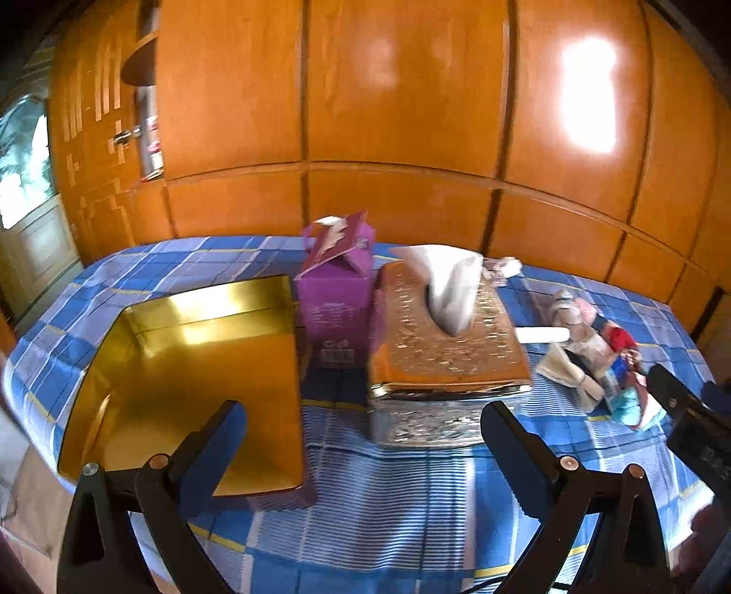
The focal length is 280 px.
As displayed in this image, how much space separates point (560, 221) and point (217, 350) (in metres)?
0.687

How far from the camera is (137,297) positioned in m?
0.410

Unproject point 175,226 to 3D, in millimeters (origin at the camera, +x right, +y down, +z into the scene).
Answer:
(-499, -245, 596)

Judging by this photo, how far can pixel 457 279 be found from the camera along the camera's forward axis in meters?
0.224

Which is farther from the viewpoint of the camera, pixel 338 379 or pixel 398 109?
pixel 398 109

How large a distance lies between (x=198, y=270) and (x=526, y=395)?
0.545 meters

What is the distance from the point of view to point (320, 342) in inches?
10.87

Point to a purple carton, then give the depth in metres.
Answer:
(336, 293), 0.236 metres

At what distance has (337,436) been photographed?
24.0 centimetres

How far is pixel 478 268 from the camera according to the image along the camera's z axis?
0.731ft

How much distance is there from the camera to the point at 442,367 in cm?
17.8

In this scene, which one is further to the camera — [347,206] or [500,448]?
[347,206]

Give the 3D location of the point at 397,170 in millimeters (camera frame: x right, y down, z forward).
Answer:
(65, -281, 479)

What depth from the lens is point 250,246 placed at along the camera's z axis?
0.534 m

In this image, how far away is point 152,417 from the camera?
23.8 cm

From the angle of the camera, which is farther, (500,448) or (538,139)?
(538,139)

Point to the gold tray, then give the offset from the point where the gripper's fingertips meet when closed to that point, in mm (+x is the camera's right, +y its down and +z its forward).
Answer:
(192, 366), offset (-211, 24, 169)

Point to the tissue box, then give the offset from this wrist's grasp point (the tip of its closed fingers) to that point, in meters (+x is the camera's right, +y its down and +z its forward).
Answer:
[439,347], offset (0.053, -0.015, 0.059)

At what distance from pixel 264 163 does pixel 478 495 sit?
63.0 cm

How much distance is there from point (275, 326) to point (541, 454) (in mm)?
338
